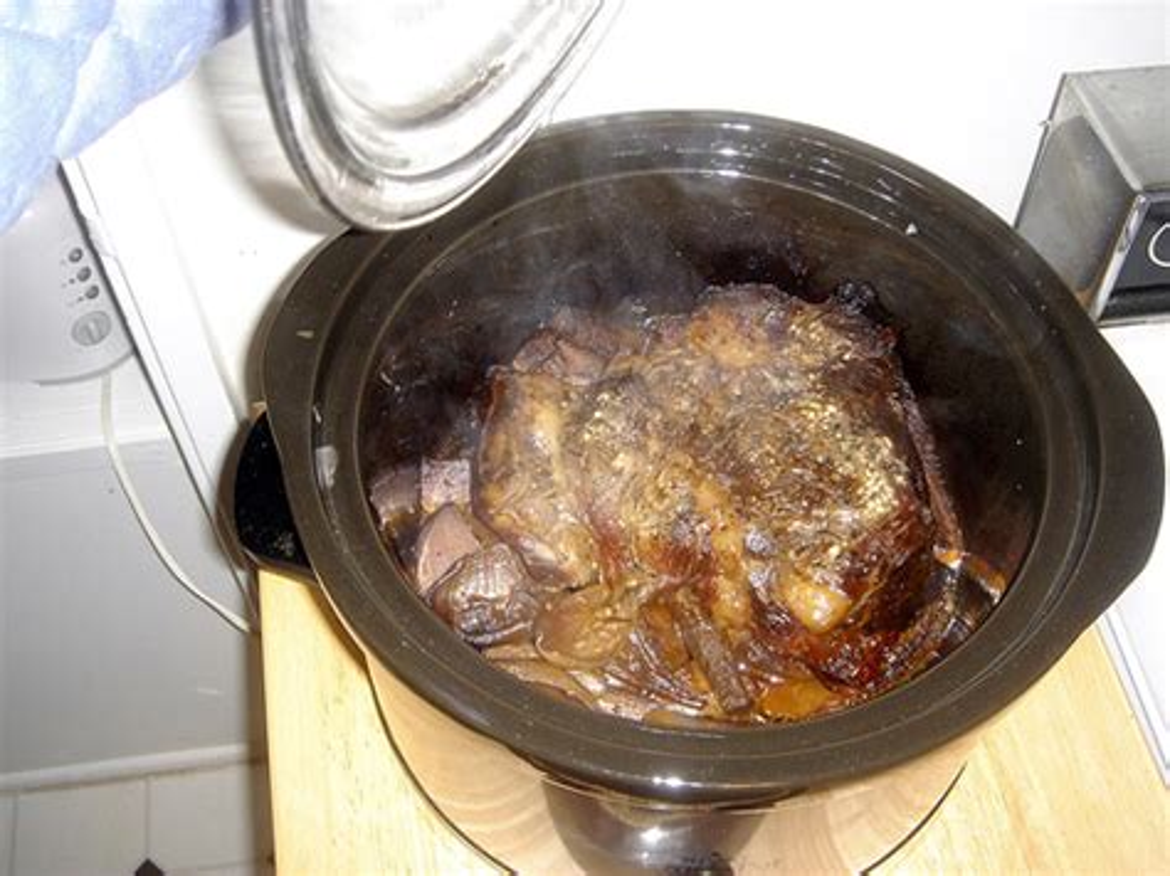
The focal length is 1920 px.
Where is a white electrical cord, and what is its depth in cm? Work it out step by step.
Position in the image: (146, 521)
Edge pixels: (102, 376), (245, 632)
Size in pixels = √((245 - 102)² + (632 - 376)²) = 293 px
Physical size ≈ 14.4 cm
Distance = focal length × physical size / size in pixels = 1920 × 14.4 / 293 = 94.4 cm
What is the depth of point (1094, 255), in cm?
83.8
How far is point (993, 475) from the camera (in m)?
0.744
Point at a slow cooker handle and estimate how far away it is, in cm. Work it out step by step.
Position in the image: (1119, 499)
Edge pixels: (1087, 628), (1131, 378)
Size in pixels = √((1131 - 1087)² + (628 - 378)²) = 254 px
Physical size ≈ 8.7 cm
Distance = focal length × physical size / size in pixels = 1920 × 8.7 / 254 = 65.8 cm
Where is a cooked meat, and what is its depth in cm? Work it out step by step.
Position in the image: (704, 512)
Edge pixels: (423, 531), (946, 502)
Size in pixels = √((946 - 423)² + (531 - 502)²) = 524 px
Physical size ≈ 20.4 cm
Distance = focal length × physical size / size in pixels = 1920 × 20.4 / 524 = 74.7 cm
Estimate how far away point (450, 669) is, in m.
0.631
